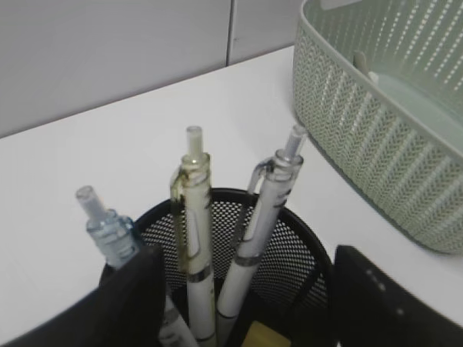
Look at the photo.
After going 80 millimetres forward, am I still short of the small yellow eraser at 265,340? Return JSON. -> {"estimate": false}
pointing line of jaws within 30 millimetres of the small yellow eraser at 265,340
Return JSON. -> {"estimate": false}
